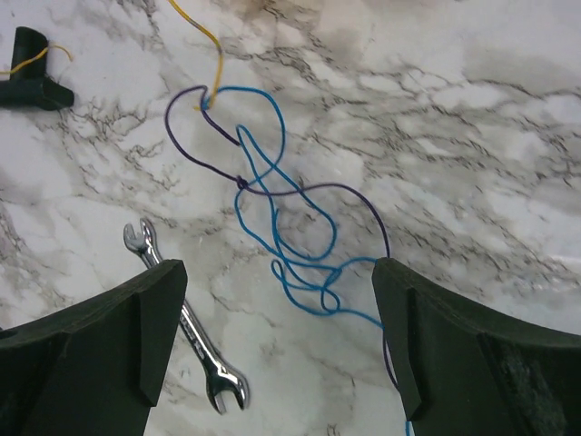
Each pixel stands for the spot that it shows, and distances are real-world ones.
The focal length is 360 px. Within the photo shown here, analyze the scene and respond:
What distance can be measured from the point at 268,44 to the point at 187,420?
10.25 inches

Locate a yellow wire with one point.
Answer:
(219, 68)

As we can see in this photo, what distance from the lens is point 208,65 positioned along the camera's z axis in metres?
0.244

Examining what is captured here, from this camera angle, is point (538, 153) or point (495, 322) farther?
point (538, 153)

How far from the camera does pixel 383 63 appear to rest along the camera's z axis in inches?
8.14

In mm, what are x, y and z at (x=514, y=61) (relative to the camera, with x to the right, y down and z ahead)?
(117, -84, 186)

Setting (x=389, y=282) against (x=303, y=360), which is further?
(x=303, y=360)

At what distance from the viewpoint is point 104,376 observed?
0.275 feet

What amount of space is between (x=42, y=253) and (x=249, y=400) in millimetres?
209

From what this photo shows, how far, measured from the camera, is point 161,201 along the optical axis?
0.255 m

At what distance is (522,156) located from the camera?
18.4 centimetres

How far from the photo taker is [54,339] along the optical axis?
0.068 m

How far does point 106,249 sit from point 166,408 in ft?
0.410

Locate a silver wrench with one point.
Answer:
(185, 318)

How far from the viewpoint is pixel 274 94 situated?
228 millimetres

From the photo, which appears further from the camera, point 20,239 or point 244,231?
point 20,239

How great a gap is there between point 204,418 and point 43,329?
0.202 metres

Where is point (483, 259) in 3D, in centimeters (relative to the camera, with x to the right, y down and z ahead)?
(10.2, 2.1, 19.0)

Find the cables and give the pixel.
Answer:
[282,218]

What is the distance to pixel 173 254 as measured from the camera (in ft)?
0.824
